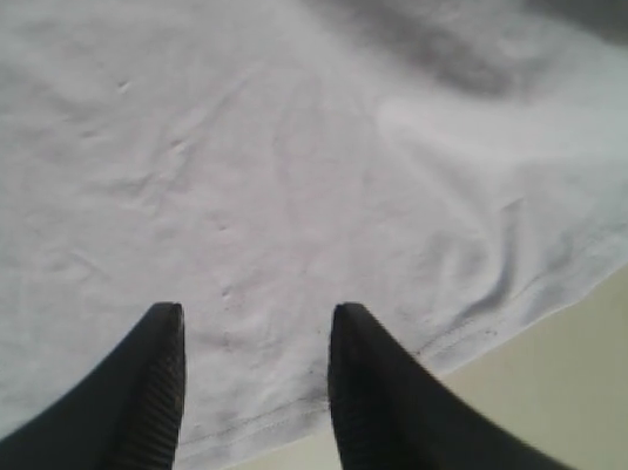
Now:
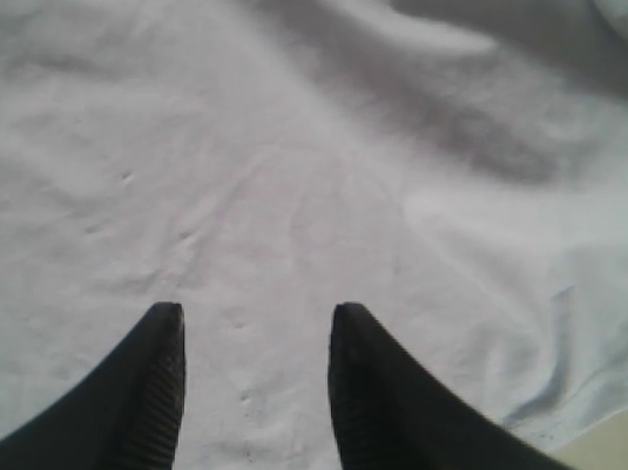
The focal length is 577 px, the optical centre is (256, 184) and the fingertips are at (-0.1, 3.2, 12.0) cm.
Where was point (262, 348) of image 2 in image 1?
[243, 249]
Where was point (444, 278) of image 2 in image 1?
[408, 188]
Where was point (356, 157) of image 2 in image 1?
[334, 72]
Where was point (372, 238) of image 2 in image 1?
[346, 150]
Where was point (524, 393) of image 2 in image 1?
[473, 293]
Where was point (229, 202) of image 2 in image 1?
[217, 113]
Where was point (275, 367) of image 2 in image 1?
[254, 266]
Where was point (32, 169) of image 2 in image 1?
[32, 74]
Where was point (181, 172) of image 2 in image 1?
[173, 84]
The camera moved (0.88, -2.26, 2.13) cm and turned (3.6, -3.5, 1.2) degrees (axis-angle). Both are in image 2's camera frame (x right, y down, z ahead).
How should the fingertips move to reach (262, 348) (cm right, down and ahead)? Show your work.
Match in image 1: (243, 249)
Lens distortion: small
Corrected for the turn = (243, 249) rotated by (-3.6, 3.5, -1.2) degrees = (280, 286)
Disparity in y = 286 - 348 = -62 px
Pixels from centre = 286 - 184 = 102 px
Depth = (focal length * move down - pixels from centre * move ahead) / disparity = (577 * (-2.26) - 102 * 2.13) / (-62) = (-1304.02 - 217.26) / (-62) = -1521.28 / (-62) = 24.5 cm
Right of the camera = (x - centre x) * depth / focal length = (262 - 256) * 24.5 / 577 = 0.3 cm
Down from the camera = (y - centre y) * depth / focal length = (348 - 184) * 24.5 / 577 = 7.0 cm
Offset = (right, down, depth) - fingertips = (0.3, 7.0, 24.5) - (-0.1, 3.2, 12.0) = (0.4, 3.8, 12.5) cm
Between the fingers? no
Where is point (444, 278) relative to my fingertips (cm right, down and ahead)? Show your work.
Match in image 1: (408, 188)
Lens distortion: small
Corrected for the turn = (408, 188) rotated by (-3.6, 3.5, -1.2) degrees = (447, 221)
Disparity in y = 221 - 278 = -57 px
Pixels from centre = 221 - 184 = 37 px
Depth = (focal length * move down - pixels from centre * move ahead) / disparity = (577 * (-2.26) - 37 * 2.13) / (-57) = (-1304.02 - 78.81) / (-57) = -1382.83 / (-57) = 24.3 cm
Right of the camera = (x - centre x) * depth / focal length = (444 - 256) * 24.3 / 577 = 7.9 cm
Down from the camera = (y - centre y) * depth / focal length = (278 - 184) * 24.3 / 577 = 4.0 cm
Offset = (right, down, depth) - fingertips = (7.9, 4.0, 24.3) - (-0.1, 3.2, 12.0) = (8.0, 0.8, 12.3) cm
Between the fingers? no
